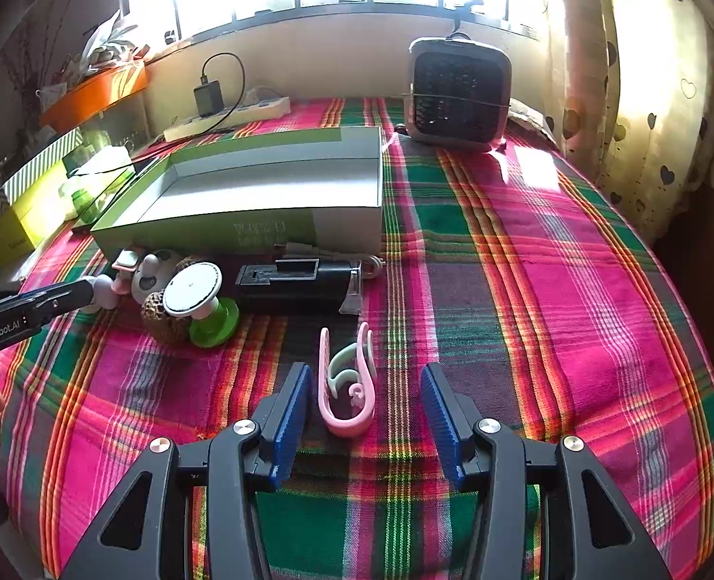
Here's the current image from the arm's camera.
- Taking 0.18 m as the threshold, is the small fan heater beyond it from the camera? Answer yes or no.
- Yes
- Assess if pixel (602, 238) is at a larger distance from the camera than the pink clip. Answer yes or no.
- Yes
